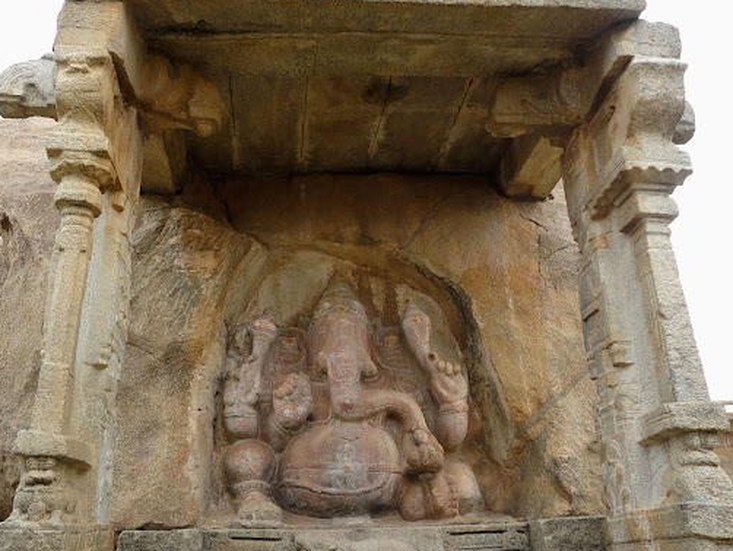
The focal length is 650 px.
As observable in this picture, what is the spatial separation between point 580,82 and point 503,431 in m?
2.52

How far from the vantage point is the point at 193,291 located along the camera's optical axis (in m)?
4.86

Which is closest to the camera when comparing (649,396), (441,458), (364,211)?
(649,396)

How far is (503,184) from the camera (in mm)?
5483

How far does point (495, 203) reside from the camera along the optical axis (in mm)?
5550

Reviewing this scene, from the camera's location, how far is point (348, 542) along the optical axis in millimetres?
3998

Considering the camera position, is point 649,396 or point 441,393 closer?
point 649,396

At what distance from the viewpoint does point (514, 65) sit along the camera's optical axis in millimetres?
4354

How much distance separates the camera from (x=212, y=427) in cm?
485

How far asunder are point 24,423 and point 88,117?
2560mm

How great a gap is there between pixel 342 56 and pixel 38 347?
10.4 ft

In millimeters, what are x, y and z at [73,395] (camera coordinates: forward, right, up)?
(3225, -1473, -602)

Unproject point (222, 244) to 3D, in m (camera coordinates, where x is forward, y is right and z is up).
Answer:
(5.06, -1.12, 0.24)

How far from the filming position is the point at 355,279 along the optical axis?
559cm

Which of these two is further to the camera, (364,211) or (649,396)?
(364,211)

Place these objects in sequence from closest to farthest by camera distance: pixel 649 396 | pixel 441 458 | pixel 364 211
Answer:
pixel 649 396 < pixel 441 458 < pixel 364 211

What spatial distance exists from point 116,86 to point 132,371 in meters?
1.99

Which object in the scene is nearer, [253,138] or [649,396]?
[649,396]

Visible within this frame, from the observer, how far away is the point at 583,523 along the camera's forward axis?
4028 millimetres

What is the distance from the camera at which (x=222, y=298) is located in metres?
5.03

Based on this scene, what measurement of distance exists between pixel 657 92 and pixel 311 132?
2.41m

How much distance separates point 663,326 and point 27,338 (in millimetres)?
4516

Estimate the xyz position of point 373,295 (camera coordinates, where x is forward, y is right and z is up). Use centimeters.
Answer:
(557, 5, -18)
